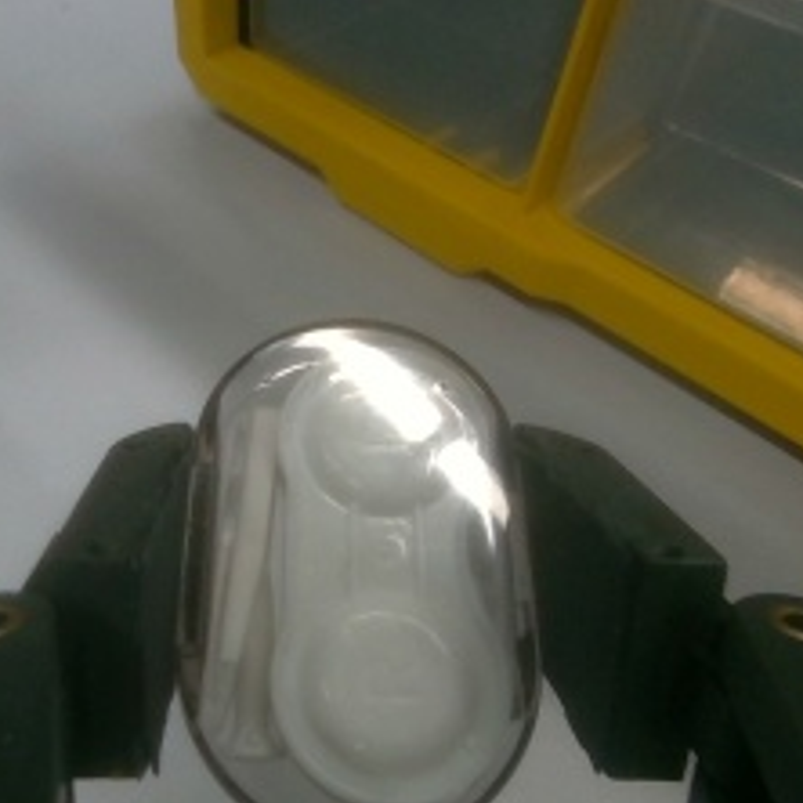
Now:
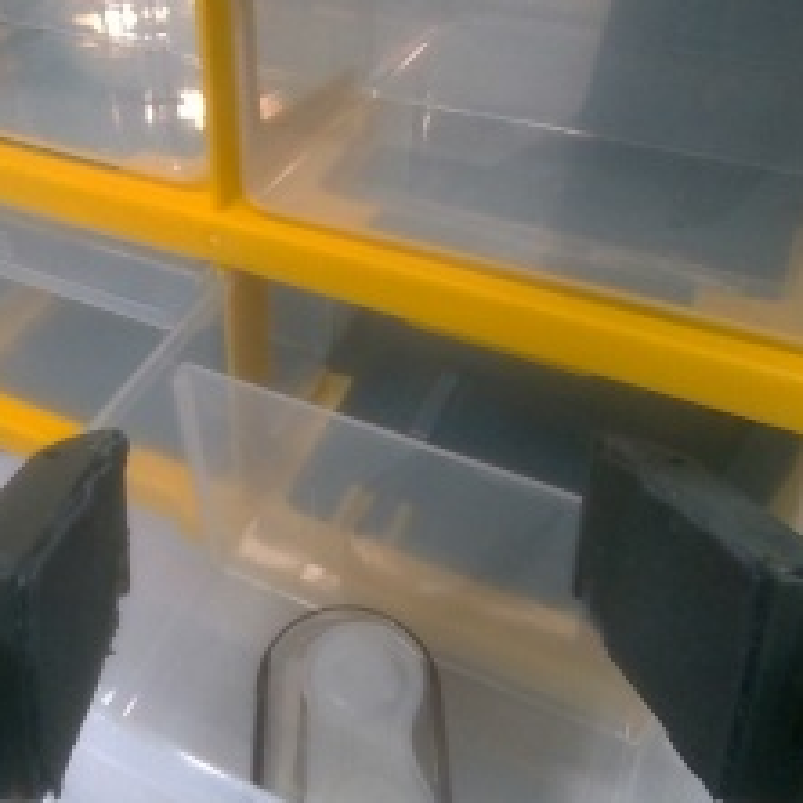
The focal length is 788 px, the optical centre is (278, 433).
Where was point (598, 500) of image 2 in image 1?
on the gripper
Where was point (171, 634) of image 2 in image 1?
out of view
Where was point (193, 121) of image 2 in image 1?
out of view
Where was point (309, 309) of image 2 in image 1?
out of view
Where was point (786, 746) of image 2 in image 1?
on the gripper
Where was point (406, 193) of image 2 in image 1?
out of view
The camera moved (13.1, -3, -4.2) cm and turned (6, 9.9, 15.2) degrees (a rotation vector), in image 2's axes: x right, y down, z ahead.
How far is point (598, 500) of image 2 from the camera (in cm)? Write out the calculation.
Match in image 1: it moves with the camera, so can't triangulate
Depth ≈ 9.6 cm
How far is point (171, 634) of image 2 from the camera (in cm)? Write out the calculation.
Match in image 1: out of view, so can't triangulate
Depth ≈ 22.7 cm
